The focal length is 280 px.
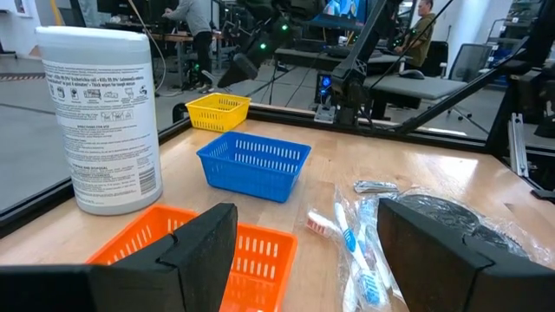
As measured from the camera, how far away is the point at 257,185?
406 millimetres

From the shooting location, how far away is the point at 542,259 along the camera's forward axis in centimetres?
34.5

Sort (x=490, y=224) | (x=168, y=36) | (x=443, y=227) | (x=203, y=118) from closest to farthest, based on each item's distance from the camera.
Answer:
(x=443, y=227) → (x=490, y=224) → (x=203, y=118) → (x=168, y=36)

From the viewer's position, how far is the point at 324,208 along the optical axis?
0.414 m

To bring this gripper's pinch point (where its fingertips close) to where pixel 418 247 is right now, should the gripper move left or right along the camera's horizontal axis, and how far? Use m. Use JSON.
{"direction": "right", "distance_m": 0.029}

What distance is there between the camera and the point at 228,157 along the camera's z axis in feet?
1.648

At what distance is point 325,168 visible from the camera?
53.5 cm

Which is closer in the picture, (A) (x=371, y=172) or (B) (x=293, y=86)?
(A) (x=371, y=172)

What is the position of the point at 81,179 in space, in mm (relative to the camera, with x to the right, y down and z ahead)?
(-238, 25, 334)

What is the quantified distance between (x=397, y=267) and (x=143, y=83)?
32.5cm

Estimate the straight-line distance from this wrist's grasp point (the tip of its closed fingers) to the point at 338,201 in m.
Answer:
0.333

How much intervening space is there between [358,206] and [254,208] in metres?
0.149

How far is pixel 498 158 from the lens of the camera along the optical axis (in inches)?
26.11

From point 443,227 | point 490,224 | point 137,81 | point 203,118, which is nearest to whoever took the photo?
point 443,227

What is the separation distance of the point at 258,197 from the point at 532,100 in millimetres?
640

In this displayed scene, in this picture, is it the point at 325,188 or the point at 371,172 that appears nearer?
the point at 325,188

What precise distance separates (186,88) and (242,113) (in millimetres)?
3078

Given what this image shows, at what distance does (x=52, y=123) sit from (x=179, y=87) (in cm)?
138.4

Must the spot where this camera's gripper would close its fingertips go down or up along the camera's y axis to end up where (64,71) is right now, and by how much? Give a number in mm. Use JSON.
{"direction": "up", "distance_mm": 107}

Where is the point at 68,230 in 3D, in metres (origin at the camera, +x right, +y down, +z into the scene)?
(-0.248, 0.083, 0.325)

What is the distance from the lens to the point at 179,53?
3.273 meters

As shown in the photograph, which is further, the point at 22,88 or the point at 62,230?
the point at 22,88

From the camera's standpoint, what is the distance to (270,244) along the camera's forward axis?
0.270 meters

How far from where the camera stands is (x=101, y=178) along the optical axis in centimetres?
33.1

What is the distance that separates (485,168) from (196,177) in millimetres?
593

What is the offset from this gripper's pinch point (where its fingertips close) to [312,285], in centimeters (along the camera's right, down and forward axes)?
(2.3, 11.0, 17.6)

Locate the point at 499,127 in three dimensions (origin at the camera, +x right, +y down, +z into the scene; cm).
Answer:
(51.5, -7.3, 65.0)
